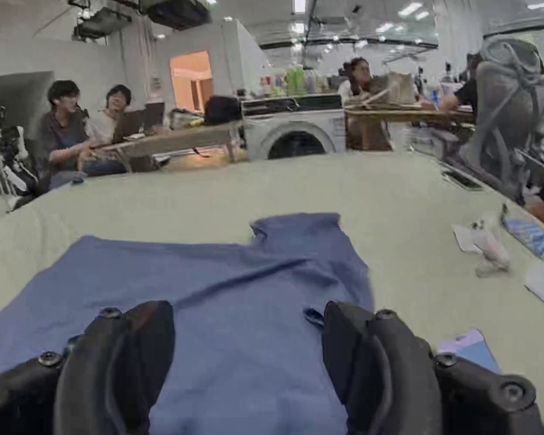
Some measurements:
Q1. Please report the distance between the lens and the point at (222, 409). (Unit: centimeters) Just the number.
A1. 19.9

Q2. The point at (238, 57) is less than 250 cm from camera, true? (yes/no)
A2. no

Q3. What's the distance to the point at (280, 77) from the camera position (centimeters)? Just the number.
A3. 152.4

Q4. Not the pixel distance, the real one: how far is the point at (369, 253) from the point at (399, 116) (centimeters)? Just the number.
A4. 116.3

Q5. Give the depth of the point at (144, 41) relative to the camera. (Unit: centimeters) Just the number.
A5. 456.3

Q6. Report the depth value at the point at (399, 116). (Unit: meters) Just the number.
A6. 1.222

